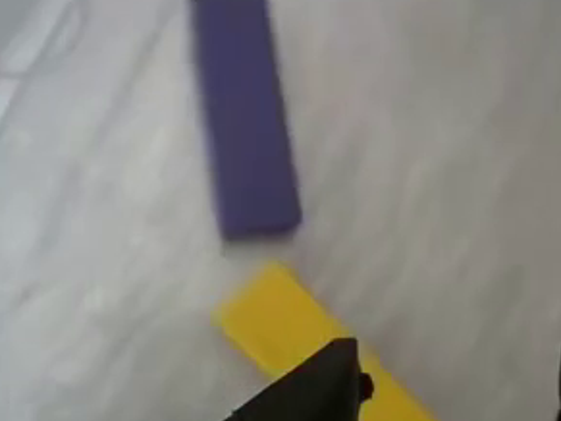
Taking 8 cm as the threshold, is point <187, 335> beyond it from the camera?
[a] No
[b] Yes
b
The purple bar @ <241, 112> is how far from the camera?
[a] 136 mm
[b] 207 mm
b
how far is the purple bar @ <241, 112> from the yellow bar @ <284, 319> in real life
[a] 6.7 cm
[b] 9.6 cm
a
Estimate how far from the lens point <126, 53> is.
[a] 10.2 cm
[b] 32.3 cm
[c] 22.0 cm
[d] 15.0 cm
c
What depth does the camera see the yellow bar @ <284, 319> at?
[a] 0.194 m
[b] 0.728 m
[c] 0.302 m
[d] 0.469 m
a
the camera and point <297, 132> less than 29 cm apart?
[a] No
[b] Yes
b
